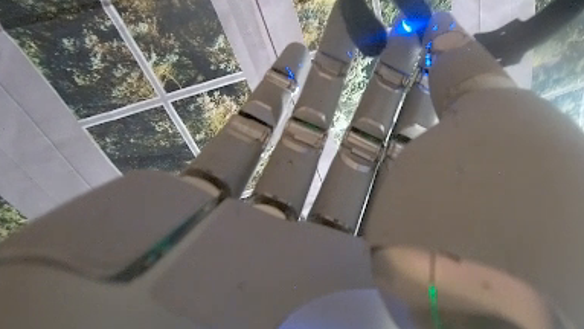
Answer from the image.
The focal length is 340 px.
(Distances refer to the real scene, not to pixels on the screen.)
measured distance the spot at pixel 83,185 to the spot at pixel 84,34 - 22cm
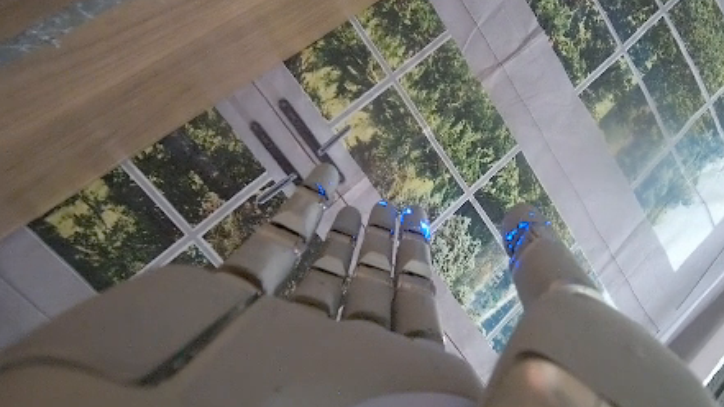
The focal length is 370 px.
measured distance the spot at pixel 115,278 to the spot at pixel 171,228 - 8cm
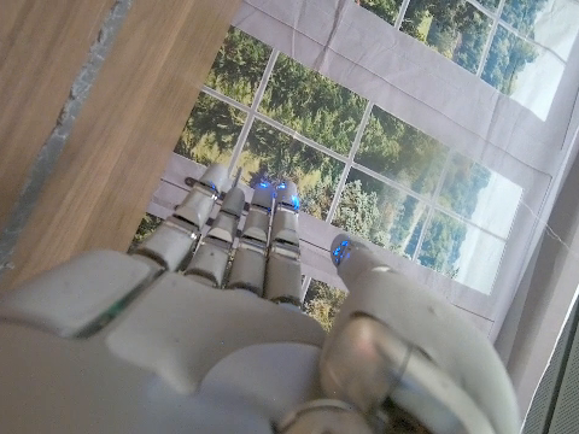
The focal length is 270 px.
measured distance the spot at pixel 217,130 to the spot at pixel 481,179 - 54cm
